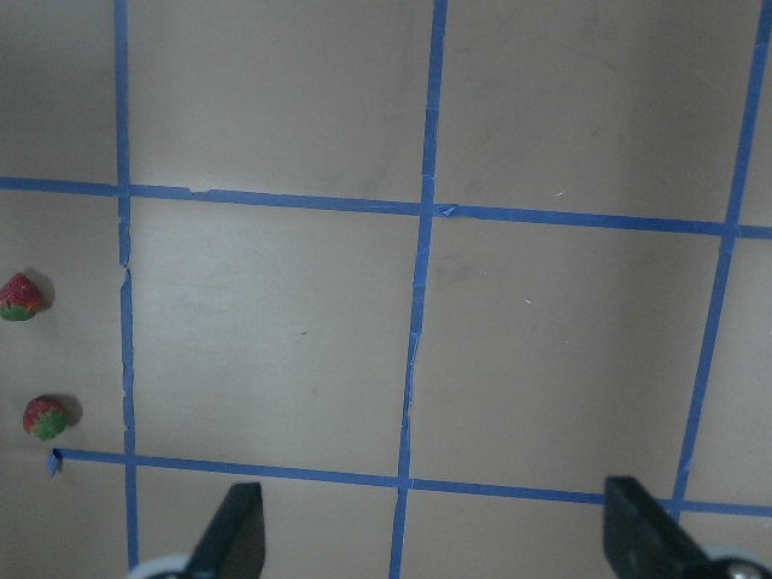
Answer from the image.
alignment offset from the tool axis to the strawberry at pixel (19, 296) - left 31.2 cm, then up 2.3 cm
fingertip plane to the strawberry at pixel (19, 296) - 29.0 cm
